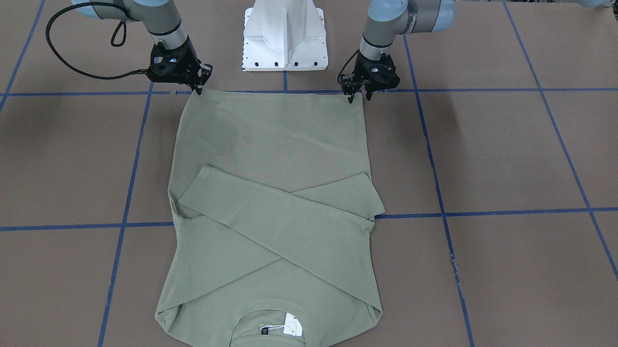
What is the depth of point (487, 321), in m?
0.756
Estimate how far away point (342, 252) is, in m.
0.805
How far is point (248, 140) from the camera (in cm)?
92.2
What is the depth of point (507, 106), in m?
1.016
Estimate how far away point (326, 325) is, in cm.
73.1
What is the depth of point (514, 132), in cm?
97.8
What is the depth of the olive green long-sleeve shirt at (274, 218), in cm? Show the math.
Endpoints: (170, 218), (377, 218)
Actual size ≈ 51.0 cm
Size in pixels = 377 - 170 = 207 px
Focal length ≈ 330 px
Depth = focal length * actual size / size in pixels = 330 * 51.0 / 207 = 81.3 cm
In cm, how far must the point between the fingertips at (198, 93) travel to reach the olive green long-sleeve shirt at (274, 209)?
39.0
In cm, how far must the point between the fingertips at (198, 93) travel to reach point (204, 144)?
14.2
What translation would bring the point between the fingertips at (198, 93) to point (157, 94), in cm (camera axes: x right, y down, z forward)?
-13.8, -0.9, 5.4
